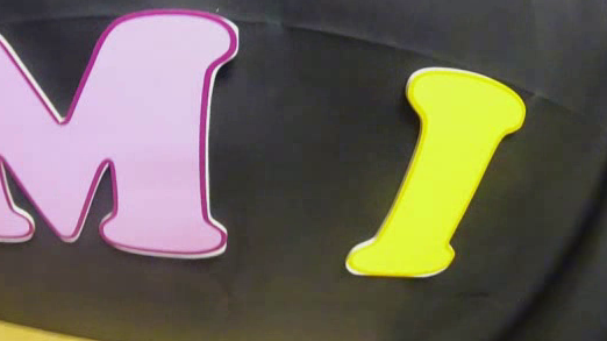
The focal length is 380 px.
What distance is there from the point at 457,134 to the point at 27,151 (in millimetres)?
463

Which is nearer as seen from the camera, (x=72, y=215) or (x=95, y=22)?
(x=95, y=22)

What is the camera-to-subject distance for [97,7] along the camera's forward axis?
284mm

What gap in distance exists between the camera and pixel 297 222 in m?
0.42

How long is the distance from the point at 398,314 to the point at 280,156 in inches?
13.55

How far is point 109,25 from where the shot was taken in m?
0.29

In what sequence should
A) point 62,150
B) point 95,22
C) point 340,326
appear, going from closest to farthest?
1. point 95,22
2. point 62,150
3. point 340,326

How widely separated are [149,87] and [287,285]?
31.9 centimetres

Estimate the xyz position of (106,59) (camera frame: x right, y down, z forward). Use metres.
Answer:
(-0.171, -0.123, 0.304)

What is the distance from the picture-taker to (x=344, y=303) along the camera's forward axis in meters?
0.50

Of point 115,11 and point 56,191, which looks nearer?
point 115,11

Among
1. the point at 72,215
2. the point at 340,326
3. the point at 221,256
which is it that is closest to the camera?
the point at 72,215

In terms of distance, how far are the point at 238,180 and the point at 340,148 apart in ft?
0.36

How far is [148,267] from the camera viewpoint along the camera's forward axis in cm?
42.4

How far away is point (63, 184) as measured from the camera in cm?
34.6

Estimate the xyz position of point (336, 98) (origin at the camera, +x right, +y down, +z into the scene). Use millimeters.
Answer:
(36, -77, 361)

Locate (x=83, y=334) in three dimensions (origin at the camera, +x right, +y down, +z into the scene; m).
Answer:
(-0.365, 0.326, 0.516)

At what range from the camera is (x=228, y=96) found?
342 millimetres

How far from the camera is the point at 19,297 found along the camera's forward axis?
0.44m

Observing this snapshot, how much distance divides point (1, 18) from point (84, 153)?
7.51 inches

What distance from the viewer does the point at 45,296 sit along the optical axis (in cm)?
44.3

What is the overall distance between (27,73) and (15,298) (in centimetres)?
43.0
